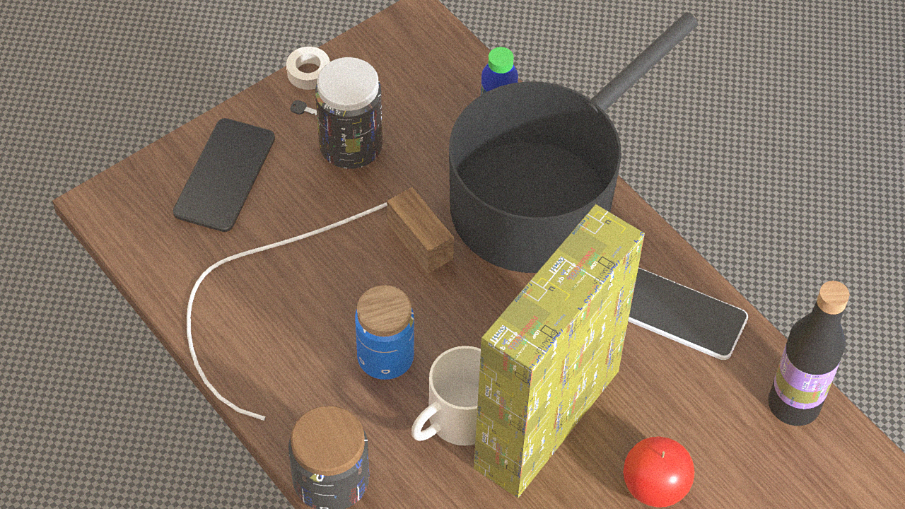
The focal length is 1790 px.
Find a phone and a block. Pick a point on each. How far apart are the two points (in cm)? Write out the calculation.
Phone: pixel (686, 315), depth ~ 207.1 cm
Block: pixel (420, 230), depth ~ 208.2 cm
Gap across the image ~ 32.4 cm
Depth gap = 208.2 - 207.1 = 1.1 cm
Straight-line distance = sqrt(gap across the image**2 + depth gap**2) = sqrt(32.4**2 + 1.1**2) = 32.4 cm
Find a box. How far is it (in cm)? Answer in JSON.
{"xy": [555, 349], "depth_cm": 174.7}
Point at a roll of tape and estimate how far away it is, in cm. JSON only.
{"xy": [302, 59], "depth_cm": 227.1}
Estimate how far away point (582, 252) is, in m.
1.787
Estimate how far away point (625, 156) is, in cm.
324.4
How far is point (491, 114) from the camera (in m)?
2.146
